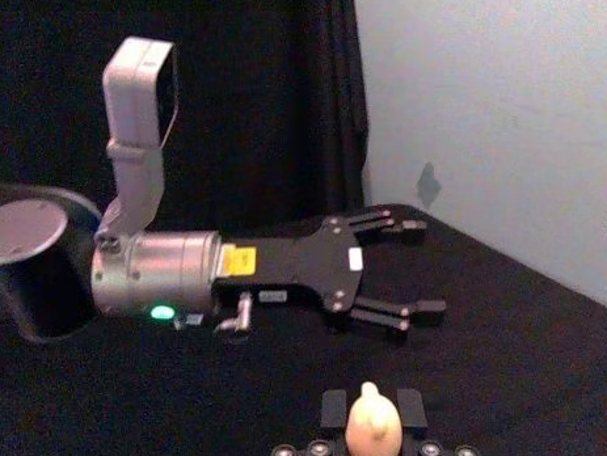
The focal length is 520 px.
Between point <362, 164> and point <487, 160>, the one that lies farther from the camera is point <362, 164>.
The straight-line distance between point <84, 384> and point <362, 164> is 650 mm.
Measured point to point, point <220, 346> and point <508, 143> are 398 mm apart.
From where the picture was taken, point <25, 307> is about 326 mm away.
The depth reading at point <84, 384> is 475 mm.
